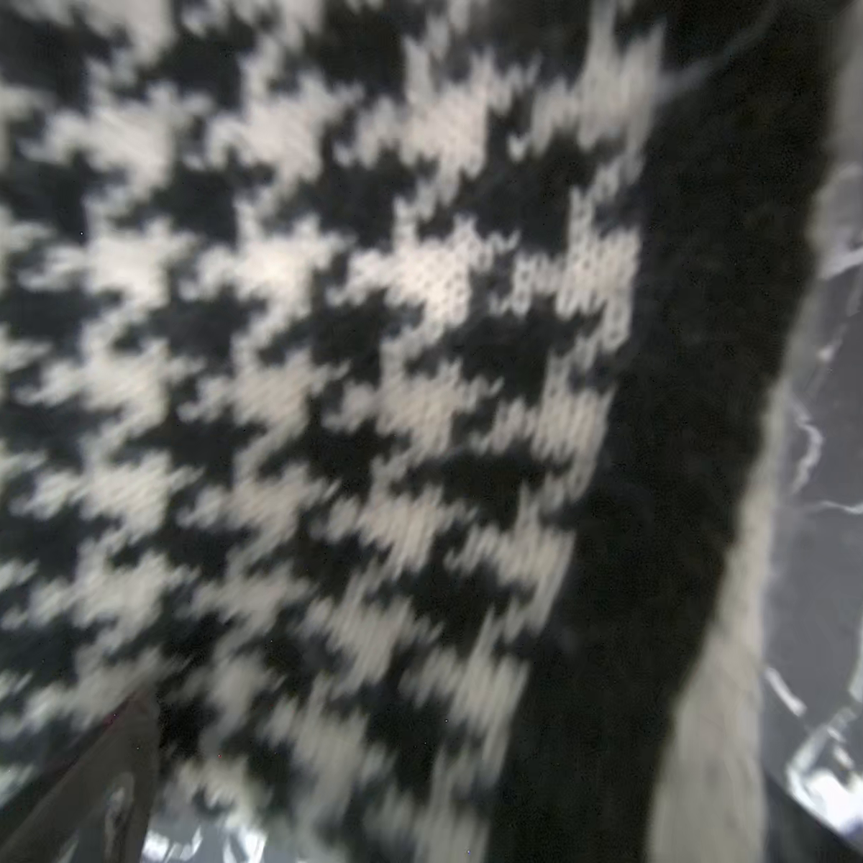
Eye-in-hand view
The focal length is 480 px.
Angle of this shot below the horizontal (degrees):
81
